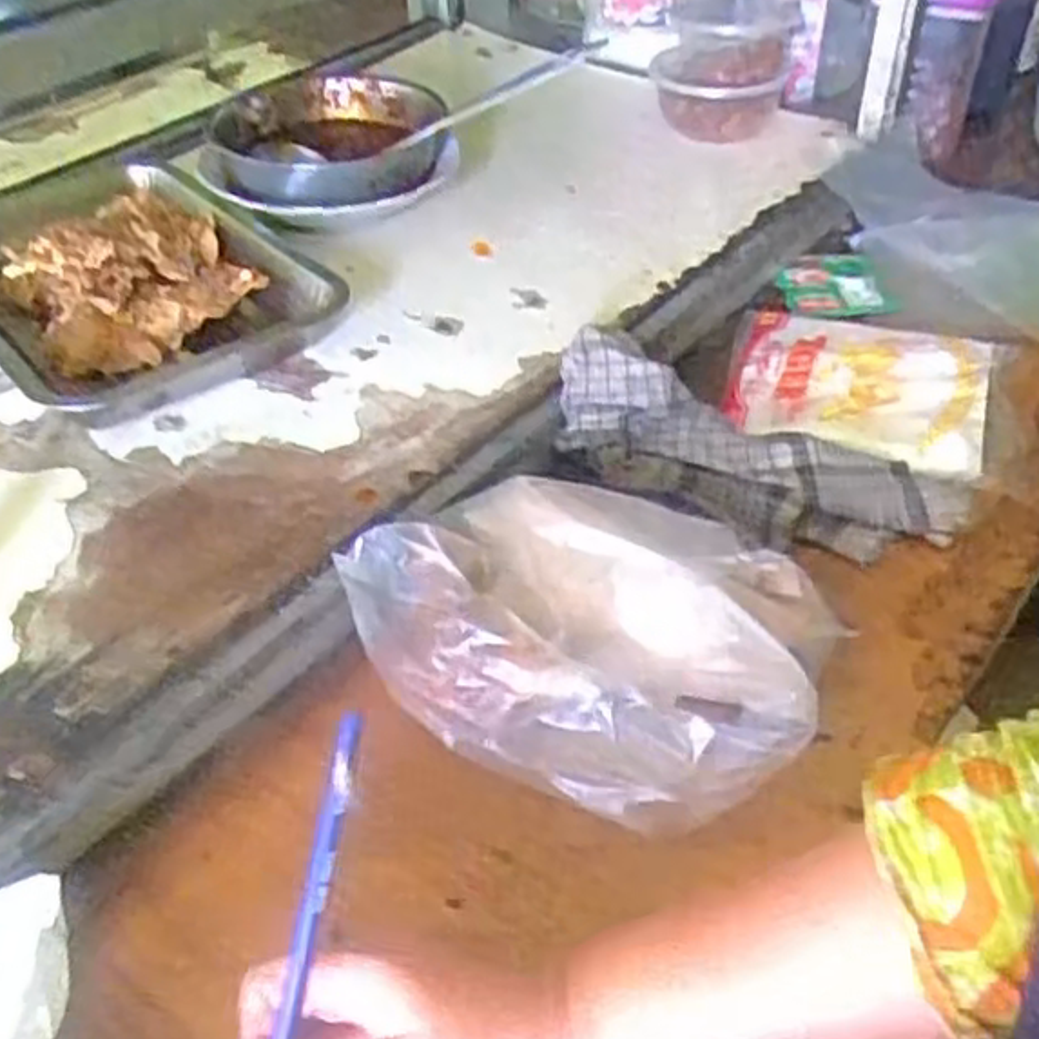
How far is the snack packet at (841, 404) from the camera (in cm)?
75.5
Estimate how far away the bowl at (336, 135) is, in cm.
88.7
